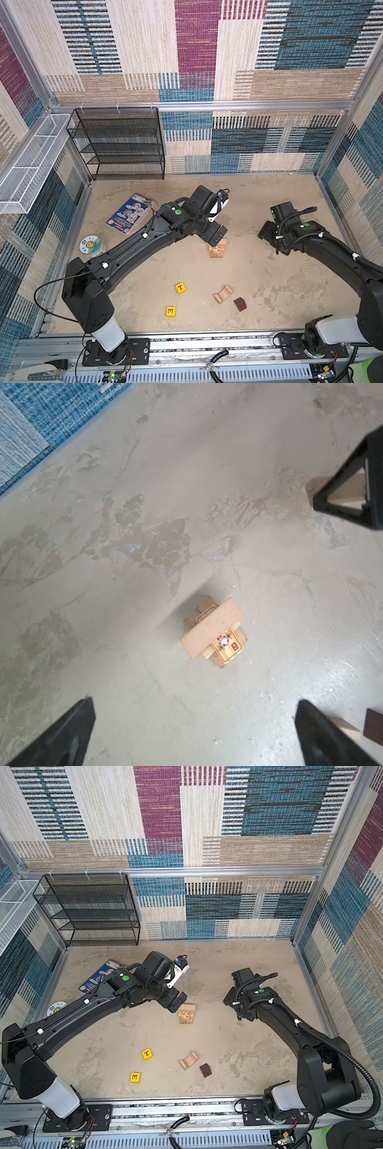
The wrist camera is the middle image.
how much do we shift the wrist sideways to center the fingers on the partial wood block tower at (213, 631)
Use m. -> Right by 0.023 metres.
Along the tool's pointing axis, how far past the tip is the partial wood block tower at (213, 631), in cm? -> 12.3 centimetres.
